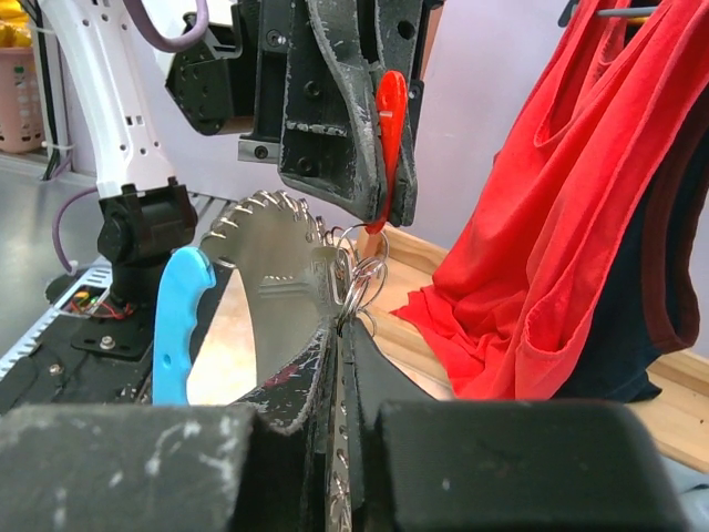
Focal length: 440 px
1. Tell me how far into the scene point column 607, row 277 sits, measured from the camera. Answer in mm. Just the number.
346
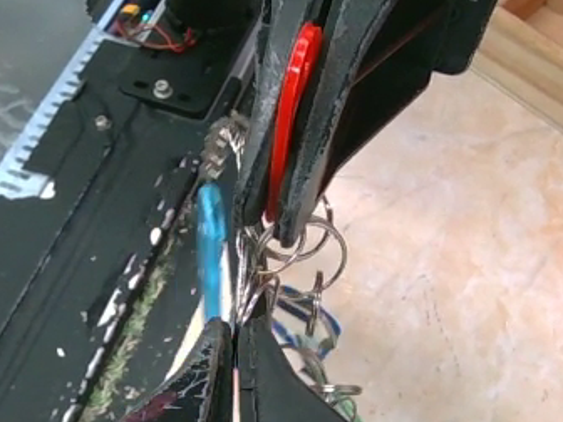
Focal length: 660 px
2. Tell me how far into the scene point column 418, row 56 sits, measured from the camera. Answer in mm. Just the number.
182
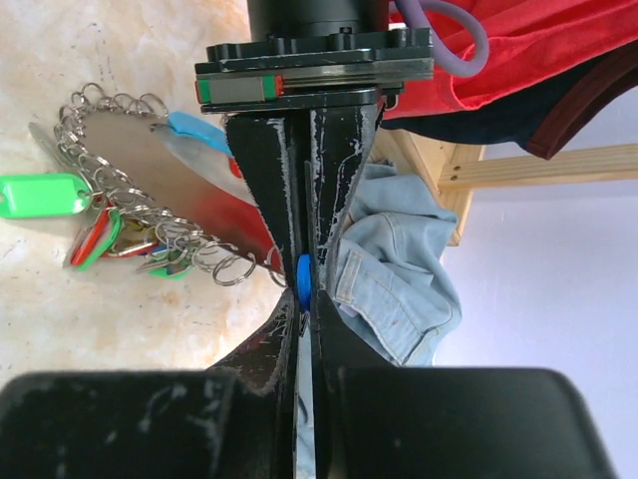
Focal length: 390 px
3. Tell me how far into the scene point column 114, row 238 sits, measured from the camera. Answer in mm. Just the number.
239
